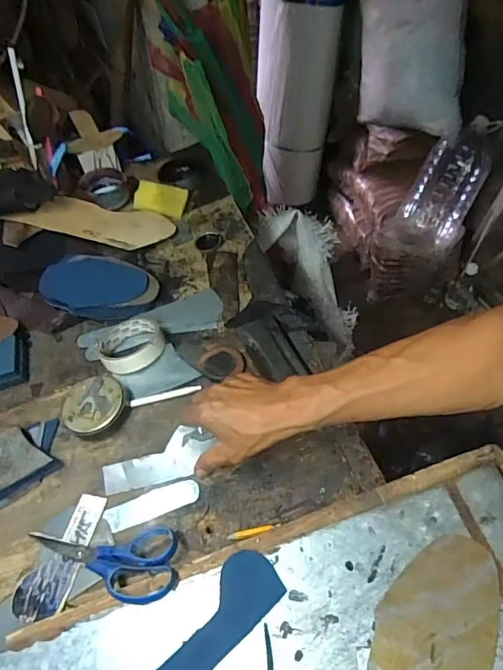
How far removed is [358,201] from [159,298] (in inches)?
52.35

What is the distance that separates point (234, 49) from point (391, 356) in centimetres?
71.5

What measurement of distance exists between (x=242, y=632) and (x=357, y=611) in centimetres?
10.2

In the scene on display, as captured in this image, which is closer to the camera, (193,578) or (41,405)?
(193,578)

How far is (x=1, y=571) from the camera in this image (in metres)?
0.498

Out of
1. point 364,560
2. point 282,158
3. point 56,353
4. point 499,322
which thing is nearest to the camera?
point 499,322

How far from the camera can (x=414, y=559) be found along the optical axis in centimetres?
41.1

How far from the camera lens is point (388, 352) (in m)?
0.431

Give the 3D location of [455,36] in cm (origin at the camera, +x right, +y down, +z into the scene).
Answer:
(60.5, -88.2, 143.4)

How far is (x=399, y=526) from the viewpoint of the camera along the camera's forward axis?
0.427m

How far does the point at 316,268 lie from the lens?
3.095 ft

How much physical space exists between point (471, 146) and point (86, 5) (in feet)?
3.727

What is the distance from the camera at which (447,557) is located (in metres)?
0.406

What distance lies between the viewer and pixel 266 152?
6.285 feet

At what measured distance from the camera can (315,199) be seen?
81.73 inches

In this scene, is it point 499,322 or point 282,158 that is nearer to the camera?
point 499,322

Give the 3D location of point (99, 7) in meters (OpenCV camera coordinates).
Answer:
(-0.353, -0.764, 1.171)

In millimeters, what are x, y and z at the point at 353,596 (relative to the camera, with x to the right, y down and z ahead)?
(90, 228, 405)

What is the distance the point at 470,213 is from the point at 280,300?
1220mm

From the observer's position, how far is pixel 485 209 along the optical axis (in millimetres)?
1569

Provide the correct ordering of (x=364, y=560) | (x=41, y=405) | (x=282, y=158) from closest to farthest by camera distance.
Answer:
1. (x=364, y=560)
2. (x=41, y=405)
3. (x=282, y=158)

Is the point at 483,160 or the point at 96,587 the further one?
the point at 483,160

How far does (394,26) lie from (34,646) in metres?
1.683
